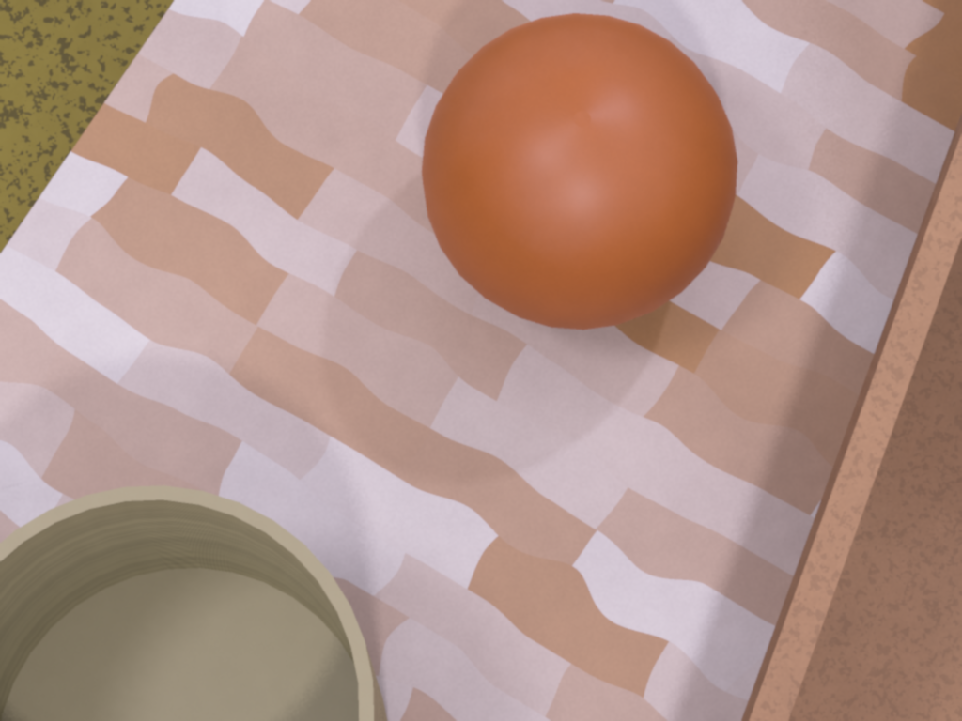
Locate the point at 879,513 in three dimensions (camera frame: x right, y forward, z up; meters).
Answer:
(0.091, 0.675, -0.035)

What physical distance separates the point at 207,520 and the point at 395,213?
11.3 centimetres

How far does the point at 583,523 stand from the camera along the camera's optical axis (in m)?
0.679

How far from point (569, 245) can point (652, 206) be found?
0.020 m

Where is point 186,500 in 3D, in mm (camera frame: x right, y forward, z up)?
(-60, 601, -29)

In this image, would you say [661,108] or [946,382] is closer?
[661,108]

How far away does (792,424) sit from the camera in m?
0.684

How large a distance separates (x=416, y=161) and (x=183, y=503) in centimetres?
13.4

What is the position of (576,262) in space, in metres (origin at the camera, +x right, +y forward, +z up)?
(0.021, 0.635, 0.021)

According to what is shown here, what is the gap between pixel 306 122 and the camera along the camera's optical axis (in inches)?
27.74

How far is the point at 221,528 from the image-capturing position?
0.620 m

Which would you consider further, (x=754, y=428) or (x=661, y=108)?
(x=754, y=428)

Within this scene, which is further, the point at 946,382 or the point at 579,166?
the point at 946,382

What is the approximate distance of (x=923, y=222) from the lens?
670mm

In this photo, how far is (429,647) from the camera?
26.44 inches

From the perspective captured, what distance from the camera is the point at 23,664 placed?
0.667 m

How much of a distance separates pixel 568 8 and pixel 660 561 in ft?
0.451

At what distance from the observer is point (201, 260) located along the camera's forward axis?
69.6 cm

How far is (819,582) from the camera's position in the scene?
59.8cm

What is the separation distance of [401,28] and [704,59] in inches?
2.88

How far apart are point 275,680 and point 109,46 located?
106.1 cm
